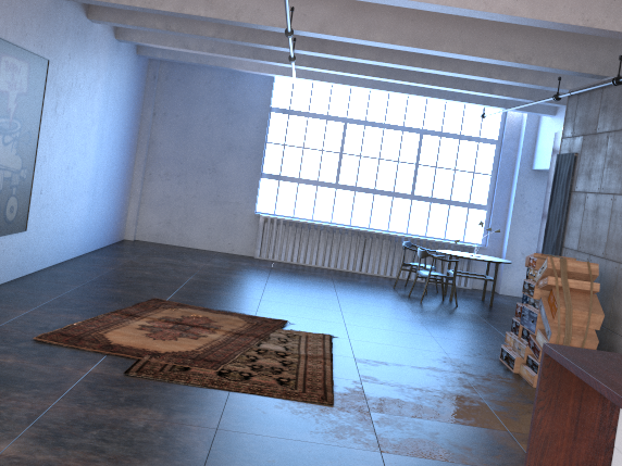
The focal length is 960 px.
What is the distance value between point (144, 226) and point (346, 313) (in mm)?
7313

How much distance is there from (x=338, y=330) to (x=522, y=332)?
7.01 feet

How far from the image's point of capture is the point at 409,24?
11561 millimetres

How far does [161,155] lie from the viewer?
18977 mm

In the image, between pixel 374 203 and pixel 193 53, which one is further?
pixel 374 203

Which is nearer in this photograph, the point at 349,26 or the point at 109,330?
the point at 109,330

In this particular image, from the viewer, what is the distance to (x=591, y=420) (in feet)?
19.1

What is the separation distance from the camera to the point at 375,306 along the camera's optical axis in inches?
554

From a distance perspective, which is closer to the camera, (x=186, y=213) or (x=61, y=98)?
(x=61, y=98)

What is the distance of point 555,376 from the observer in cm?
579

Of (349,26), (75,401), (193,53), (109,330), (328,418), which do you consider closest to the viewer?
(75,401)

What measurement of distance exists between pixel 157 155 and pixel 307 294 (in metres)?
6.07

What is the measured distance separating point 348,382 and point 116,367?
2038 mm

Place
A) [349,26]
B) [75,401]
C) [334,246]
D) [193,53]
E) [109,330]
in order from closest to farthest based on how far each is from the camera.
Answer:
[75,401]
[109,330]
[349,26]
[193,53]
[334,246]

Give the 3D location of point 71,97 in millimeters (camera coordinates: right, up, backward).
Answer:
(-3267, 1851, -13081)

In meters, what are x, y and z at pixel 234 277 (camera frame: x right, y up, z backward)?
(-1.20, -0.70, -15.15)

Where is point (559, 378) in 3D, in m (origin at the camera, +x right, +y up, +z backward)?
(1.49, -0.87, -5.79)

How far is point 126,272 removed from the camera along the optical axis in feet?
45.6

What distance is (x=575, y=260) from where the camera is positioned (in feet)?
34.4

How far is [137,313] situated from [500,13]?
191 inches

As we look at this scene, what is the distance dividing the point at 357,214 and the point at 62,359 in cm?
1185

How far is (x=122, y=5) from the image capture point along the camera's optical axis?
11648mm

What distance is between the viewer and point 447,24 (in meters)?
11.6
